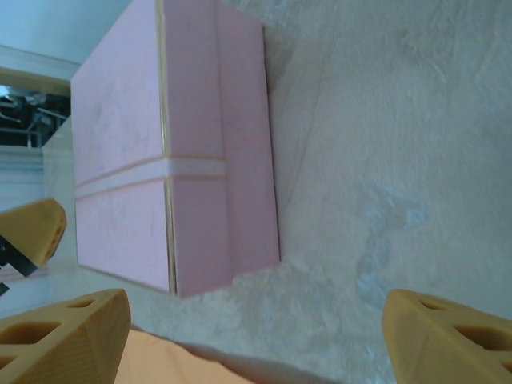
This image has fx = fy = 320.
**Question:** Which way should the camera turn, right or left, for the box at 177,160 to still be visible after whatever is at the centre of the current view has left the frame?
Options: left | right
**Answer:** left

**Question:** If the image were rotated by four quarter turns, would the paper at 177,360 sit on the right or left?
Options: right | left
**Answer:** left

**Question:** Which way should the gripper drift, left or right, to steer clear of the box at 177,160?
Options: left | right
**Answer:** right

